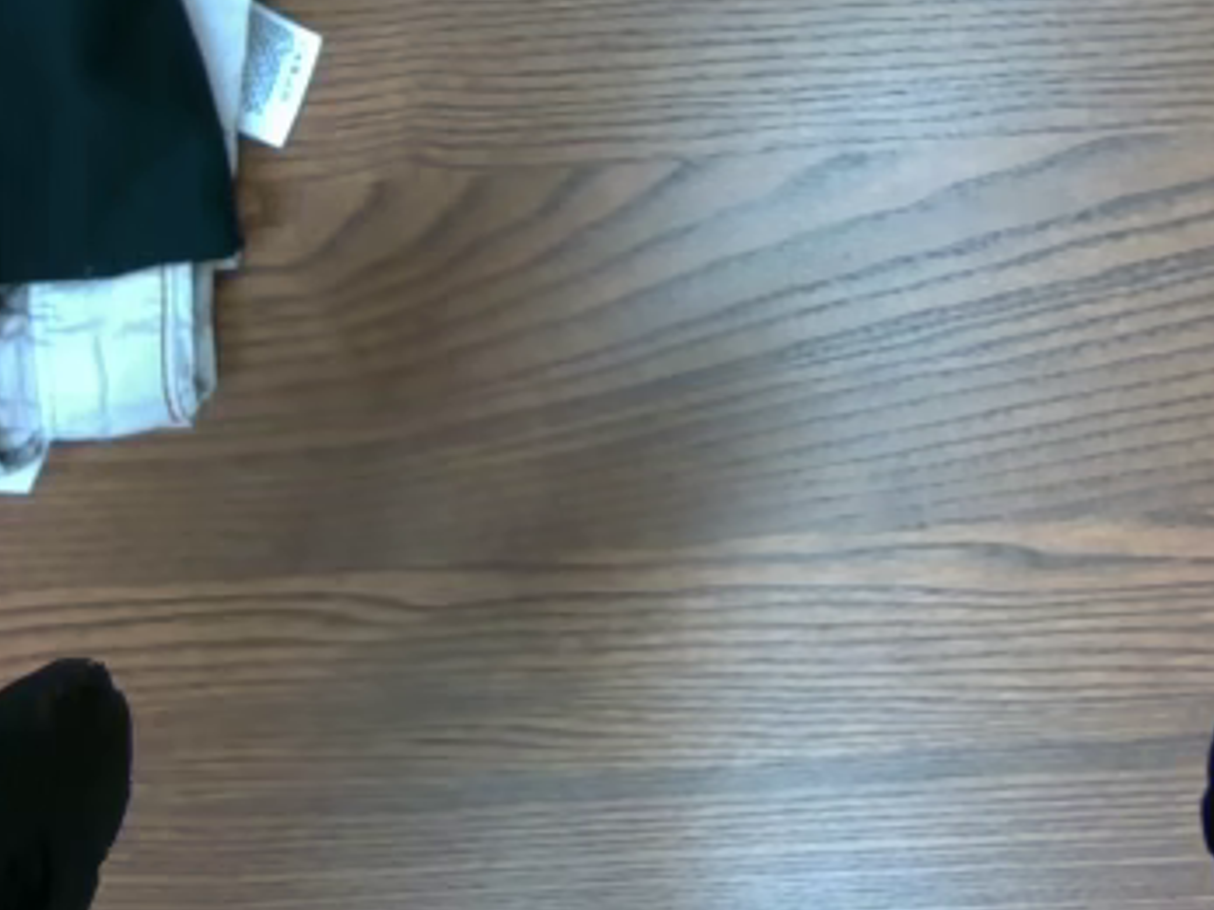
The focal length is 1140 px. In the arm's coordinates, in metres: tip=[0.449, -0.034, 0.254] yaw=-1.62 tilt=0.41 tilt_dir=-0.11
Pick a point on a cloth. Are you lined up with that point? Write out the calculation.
Cloth: at (85, 358)
Going straight down, the gripper lands at: (650, 398)
Error right in the picture ≈ -0.144 m
Error up in the picture ≈ 0.015 m
Picture right, in the arm's axes = (cos(yaw), sin(yaw)) = (cos(-1.62), sin(-1.62)) = (-0.049, -0.999)
Picture up, in the arm's axes = (-sin(yaw), cos(yaw)) = (0.999, -0.049)
Move = error right × picture right + error up × picture up = -0.144 × (-0.049, -0.999) + 0.015 × (0.999, -0.049) = (0.022, 0.143) m
Goal = tip + move = (0.449, -0.034) + (0.022, 0.143) = (0.471, 0.109) m
Length of the move = √(0.022² + 0.143²) = 0.145 m
Lined up (within 0.02 m)? 0.145 ≥ 0.02, so no
